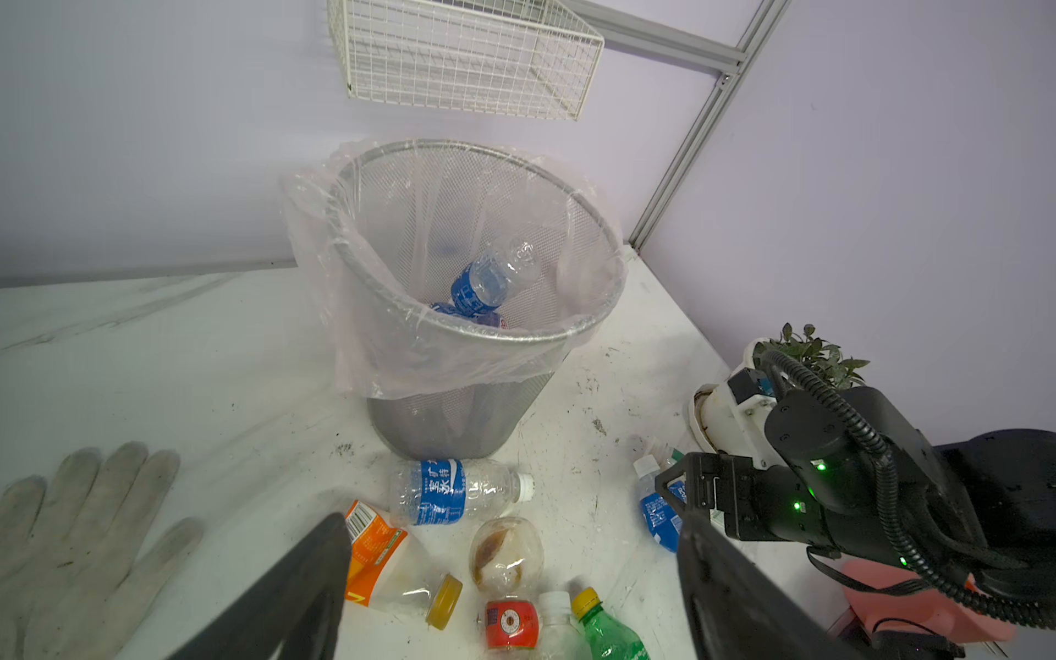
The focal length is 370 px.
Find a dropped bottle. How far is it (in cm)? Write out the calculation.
Position in the image: (449, 491)
Opposite edges: (389, 493), (534, 488)
Size in the image = sqrt((534 - 389)^2 + (493 - 488)^2) = 145 px
True size: about 16.2 cm
Distance = focal length * true size / size in the image = 370 * 16.2 / 145 = 41.3 cm
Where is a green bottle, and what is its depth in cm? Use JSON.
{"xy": [603, 636], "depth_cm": 36.9}
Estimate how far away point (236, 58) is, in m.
0.42
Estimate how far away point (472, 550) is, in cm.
40.3
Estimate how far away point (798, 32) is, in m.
0.62
